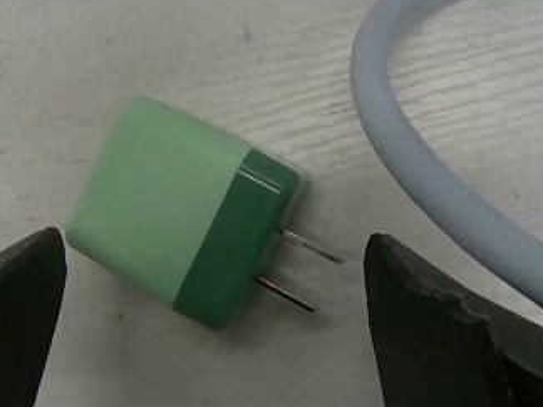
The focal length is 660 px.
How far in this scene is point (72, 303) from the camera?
0.582 feet

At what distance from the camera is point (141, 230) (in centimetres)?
14.6

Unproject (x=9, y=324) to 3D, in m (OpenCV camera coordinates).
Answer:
(-0.047, 0.022, 0.117)

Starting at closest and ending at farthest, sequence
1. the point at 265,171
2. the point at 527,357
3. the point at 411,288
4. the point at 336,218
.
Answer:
the point at 527,357 → the point at 411,288 → the point at 265,171 → the point at 336,218

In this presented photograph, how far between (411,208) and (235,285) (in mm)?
49

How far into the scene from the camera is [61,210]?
177 mm

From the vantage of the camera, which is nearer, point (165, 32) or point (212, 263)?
point (212, 263)

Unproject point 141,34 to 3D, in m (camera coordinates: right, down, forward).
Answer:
(-0.035, -0.045, 0.171)

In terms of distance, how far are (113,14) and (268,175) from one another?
67mm

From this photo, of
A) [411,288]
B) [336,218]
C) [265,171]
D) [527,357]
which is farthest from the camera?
[336,218]

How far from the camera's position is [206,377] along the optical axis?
0.567 ft

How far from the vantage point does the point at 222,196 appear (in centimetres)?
14.4

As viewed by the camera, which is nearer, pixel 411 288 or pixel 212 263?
pixel 411 288

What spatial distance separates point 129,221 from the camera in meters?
0.146

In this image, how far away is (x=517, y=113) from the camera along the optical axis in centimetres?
15.8

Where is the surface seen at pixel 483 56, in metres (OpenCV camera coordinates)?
(0.051, -0.036, 0.159)

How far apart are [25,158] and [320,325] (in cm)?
9.2

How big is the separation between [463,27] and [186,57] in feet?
0.228

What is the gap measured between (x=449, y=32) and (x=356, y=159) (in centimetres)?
3.8

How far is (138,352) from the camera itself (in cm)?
17.5

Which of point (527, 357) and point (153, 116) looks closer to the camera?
point (527, 357)

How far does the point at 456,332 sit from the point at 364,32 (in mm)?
92

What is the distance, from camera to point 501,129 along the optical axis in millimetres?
159
